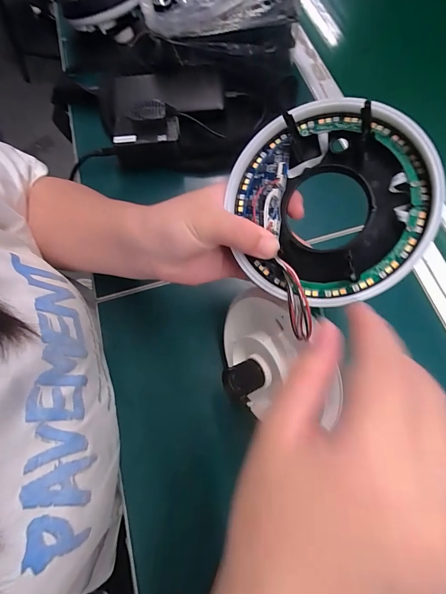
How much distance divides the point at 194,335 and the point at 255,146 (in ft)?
0.70

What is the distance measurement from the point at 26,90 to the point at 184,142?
62.88 inches

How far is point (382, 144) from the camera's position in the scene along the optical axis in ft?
0.63

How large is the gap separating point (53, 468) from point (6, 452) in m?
0.03

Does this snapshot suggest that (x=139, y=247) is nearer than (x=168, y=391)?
Yes

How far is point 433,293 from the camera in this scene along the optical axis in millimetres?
324

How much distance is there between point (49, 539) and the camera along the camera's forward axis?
211 millimetres

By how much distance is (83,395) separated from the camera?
10.37 inches

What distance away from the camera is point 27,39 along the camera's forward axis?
1.30 metres

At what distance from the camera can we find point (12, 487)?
8.20 inches

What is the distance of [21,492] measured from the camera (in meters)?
0.21

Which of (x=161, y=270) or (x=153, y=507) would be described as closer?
(x=161, y=270)

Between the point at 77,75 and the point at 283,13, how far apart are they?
308 mm

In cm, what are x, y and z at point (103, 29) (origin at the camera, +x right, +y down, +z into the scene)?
(-17.5, -40.1, 46.3)

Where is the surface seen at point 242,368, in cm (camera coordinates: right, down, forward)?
(1.7, 5.2, 25.1)

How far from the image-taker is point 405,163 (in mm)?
188

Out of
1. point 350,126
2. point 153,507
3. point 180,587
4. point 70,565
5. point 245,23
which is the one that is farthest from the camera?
point 245,23

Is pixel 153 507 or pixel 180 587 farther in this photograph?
pixel 153 507

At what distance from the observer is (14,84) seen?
59.16 inches

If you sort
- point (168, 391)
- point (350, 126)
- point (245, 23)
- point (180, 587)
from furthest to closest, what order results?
point (245, 23)
point (168, 391)
point (180, 587)
point (350, 126)

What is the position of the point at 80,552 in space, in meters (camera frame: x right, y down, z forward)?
(-0.093, 0.168, 0.238)

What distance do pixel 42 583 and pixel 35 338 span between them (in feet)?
0.45

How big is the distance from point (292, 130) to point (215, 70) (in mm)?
303
